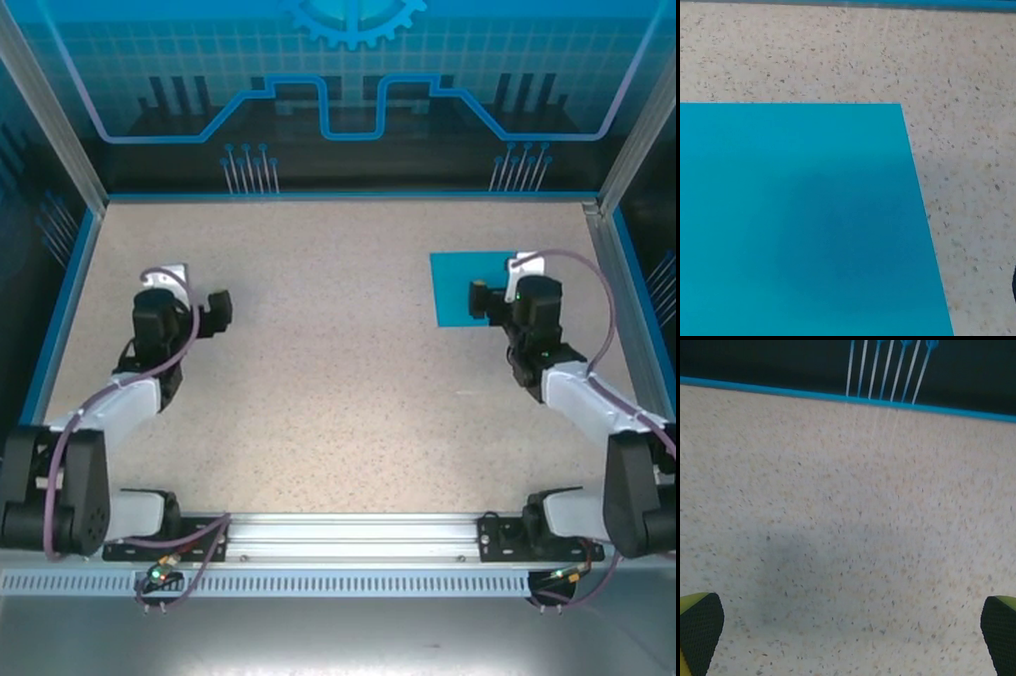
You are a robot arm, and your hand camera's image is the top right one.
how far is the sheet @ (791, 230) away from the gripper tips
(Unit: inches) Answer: 7 inches
